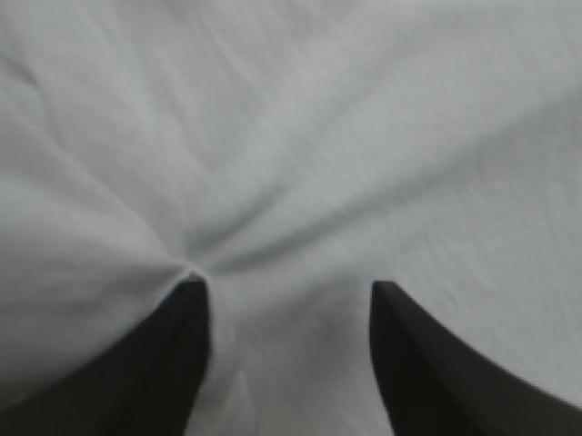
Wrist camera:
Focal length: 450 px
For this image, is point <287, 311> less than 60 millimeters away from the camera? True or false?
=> False.
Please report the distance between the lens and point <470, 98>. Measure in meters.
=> About 0.14 meters.
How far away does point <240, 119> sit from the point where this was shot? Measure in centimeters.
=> 12 centimeters, roughly.
